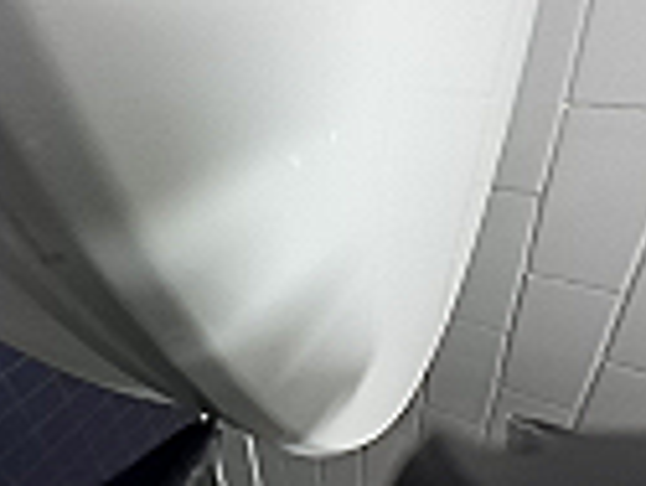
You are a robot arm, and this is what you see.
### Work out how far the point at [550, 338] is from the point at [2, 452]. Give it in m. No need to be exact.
The segment joining the point at [550, 338] and the point at [2, 452] has a length of 0.63 m.

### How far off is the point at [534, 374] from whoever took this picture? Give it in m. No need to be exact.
The distance between the lens and the point at [534, 374] is 0.50 m.

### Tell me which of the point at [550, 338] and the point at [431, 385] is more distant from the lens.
Of the point at [550, 338] and the point at [431, 385], the one with the larger depth is the point at [431, 385].

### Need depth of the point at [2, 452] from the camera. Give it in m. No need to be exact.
The picture puts the point at [2, 452] at a depth of 0.52 m.

